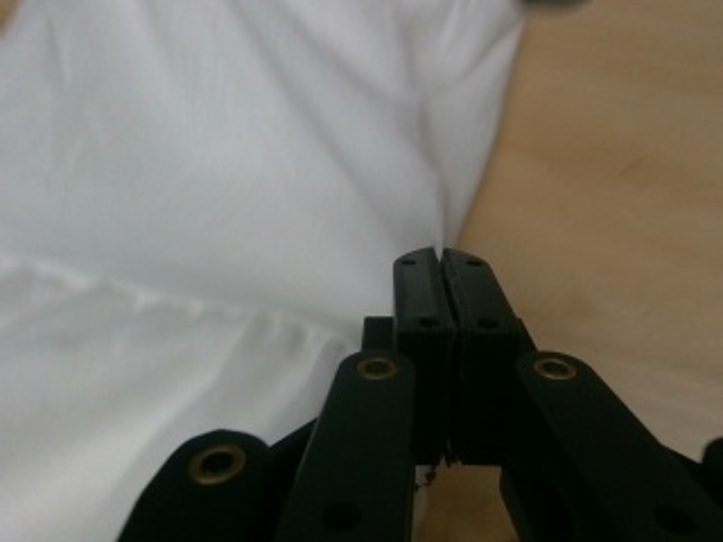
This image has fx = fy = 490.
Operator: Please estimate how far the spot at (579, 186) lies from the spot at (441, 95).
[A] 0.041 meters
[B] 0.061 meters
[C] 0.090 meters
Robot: B
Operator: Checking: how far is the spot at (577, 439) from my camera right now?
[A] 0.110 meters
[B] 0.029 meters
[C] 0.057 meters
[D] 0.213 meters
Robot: C
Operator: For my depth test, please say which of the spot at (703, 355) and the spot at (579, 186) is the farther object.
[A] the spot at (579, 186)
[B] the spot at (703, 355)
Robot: A
